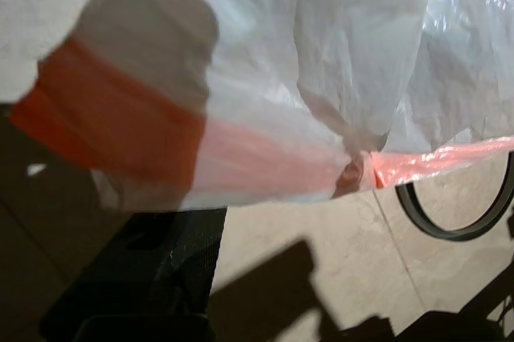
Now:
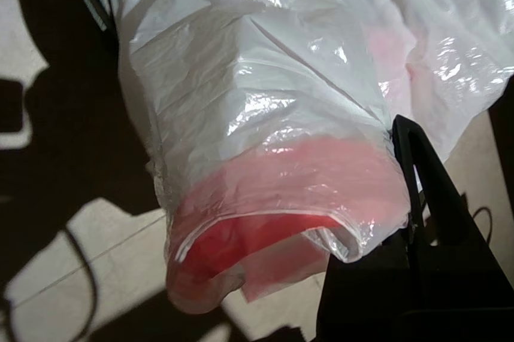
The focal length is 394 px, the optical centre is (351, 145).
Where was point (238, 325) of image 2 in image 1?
[329, 311]
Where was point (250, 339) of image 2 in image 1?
[340, 328]
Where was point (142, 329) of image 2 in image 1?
[235, 308]
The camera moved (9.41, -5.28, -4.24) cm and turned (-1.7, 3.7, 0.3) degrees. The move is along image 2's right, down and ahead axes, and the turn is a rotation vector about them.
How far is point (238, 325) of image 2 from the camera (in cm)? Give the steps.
Match in image 1: (329, 311)
Lens distortion: small
Without the rotation = (329, 311) rotated by (1.7, -3.7, -0.3) degrees = (305, 298)
Disparity in x = 305 - 238 = 67 px
Pixels from centre = 305 - 351 = -46 px
Depth = (focal length · move right - pixels from centre · move ahead) / disparity = (394 · 9.41 - (-46) · (-4.24)) / 67 = (3707.54 - 195.04) / 67 = 3512.5 / 67 = 52.4 cm
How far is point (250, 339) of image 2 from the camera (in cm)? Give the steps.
Match in image 1: (340, 328)
Lens distortion: small
Without the rotation = (340, 328) rotated by (1.7, -3.7, -0.3) degrees = (316, 315)
Disparity in x = 316 - 250 = 66 px
Pixels from centre = 316 - 351 = -35 px
Depth = (focal length · move right - pixels from centre · move ahead) / disparity = (394 · 9.41 - (-35) · (-4.24)) / 66 = (3707.54 - 148.4) / 66 = 3559.14 / 66 = 53.9 cm
